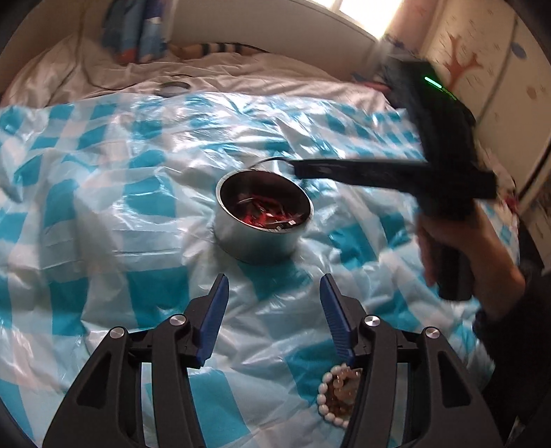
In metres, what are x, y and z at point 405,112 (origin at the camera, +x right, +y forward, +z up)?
(0.560, 0.714, 0.482)

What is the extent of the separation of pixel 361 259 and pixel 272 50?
1.04m

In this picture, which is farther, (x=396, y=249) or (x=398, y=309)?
(x=396, y=249)

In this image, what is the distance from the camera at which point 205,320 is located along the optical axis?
8.0cm

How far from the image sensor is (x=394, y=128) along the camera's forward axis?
70.3 cm

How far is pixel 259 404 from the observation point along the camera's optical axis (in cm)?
10.7

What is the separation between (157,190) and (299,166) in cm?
14.4

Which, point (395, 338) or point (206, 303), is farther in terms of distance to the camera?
point (206, 303)

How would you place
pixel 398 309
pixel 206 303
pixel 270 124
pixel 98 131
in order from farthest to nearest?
pixel 270 124
pixel 98 131
pixel 398 309
pixel 206 303

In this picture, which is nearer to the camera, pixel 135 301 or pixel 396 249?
pixel 135 301

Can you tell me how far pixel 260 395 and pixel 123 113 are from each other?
498mm

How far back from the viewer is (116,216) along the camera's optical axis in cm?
14.9

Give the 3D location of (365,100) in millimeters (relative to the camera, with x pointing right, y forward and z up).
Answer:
(372, 731, 508)

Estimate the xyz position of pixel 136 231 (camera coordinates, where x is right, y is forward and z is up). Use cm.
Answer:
(-11.7, 15.5, -0.6)

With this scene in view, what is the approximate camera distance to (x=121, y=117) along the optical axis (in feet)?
0.99

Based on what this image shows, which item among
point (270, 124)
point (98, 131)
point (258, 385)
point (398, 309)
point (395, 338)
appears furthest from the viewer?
point (270, 124)

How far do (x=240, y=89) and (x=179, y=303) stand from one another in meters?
0.60

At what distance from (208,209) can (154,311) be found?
126 mm

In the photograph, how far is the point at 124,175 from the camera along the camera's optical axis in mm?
200

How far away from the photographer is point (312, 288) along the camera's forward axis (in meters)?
0.19

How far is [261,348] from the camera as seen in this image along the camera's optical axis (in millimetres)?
146

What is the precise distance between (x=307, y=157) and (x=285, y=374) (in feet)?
1.12

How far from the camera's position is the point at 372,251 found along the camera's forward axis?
0.828ft
